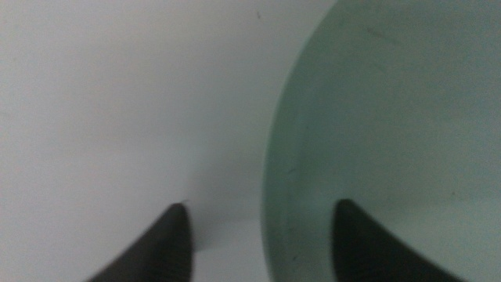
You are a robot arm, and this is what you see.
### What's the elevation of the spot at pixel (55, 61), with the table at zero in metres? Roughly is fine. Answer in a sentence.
It's 0.00 meters up.

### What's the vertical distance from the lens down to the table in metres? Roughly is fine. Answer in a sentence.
The camera is at 0.14 meters.

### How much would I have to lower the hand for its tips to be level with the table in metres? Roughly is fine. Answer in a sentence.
I'd estimate 0.02 meters.

